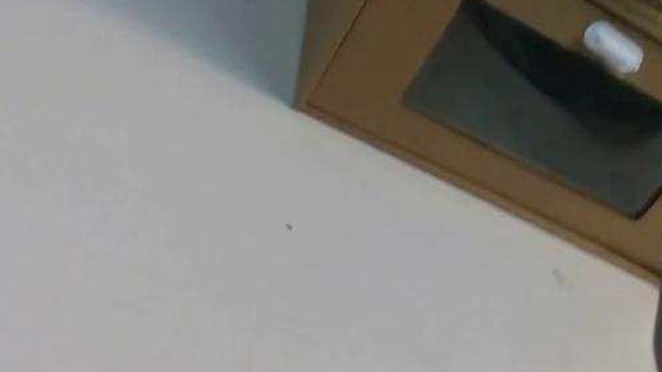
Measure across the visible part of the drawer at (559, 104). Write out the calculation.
Real size ≈ 12.6 cm
Endpoints: (504, 204), (608, 18)
Size in pixels = √((608 - 504)² + (204 - 18)²) = 213 px
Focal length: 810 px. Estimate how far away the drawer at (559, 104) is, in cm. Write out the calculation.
Distance = focal length × real size / size in pixels = 810 × 12.6 / 213 = 47.9 cm
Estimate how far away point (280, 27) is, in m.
0.511
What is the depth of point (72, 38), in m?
0.387
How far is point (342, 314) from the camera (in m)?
0.347
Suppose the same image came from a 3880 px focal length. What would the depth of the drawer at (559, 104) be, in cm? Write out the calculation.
Distance = focal length × real size / size in pixels = 3880 × 12.6 / 213 = 229.5 cm
